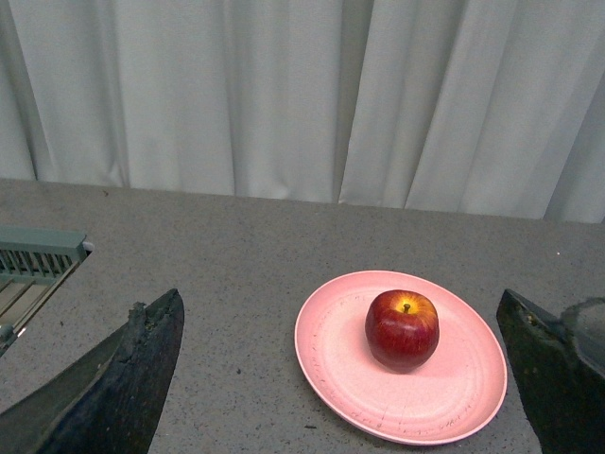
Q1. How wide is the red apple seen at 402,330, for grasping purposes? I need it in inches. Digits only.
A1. 2.9

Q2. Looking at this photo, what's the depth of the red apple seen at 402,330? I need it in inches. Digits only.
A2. 14.6

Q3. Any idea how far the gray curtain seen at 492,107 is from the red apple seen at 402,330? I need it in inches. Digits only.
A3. 17.6

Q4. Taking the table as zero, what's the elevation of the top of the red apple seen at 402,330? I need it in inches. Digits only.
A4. 3.1

